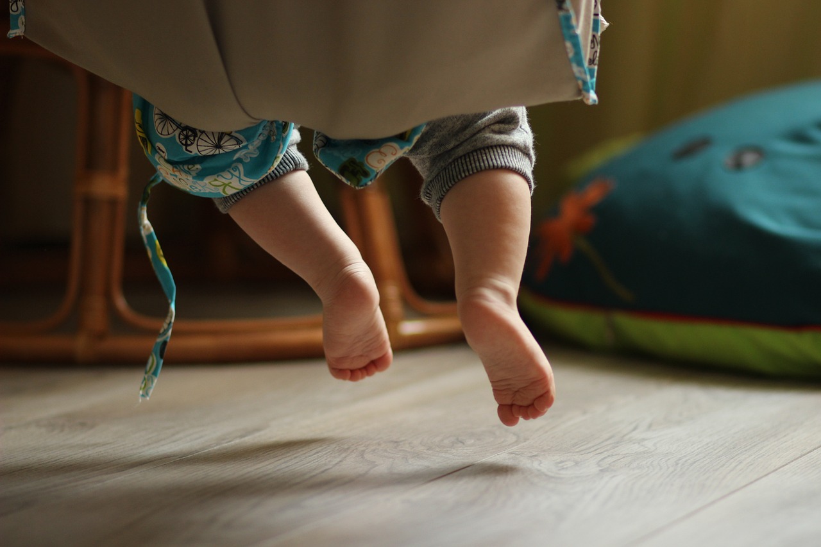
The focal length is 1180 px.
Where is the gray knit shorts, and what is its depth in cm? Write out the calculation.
Pixel: (443, 154)
Edge pixels: (214, 201), (532, 139)
Size in pixels = sqrt((532 - 214)^2 + (201 - 139)^2) = 324 px
Actual size: about 24.5 cm
Depth = focal length * actual size / size in pixels = 1180 * 24.5 / 324 = 89.2 cm
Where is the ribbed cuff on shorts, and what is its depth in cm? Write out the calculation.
Pixel: (474, 167)
Edge pixels: (422, 190), (525, 154)
Size in pixels = sqrt((525 - 422)^2 + (190 - 154)^2) = 109 px
Actual size: about 8.2 cm
Depth = focal length * actual size / size in pixels = 1180 * 8.2 / 109 = 88.8 cm
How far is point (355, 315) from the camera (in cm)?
91.0
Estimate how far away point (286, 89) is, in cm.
80.9
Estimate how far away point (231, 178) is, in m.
0.888
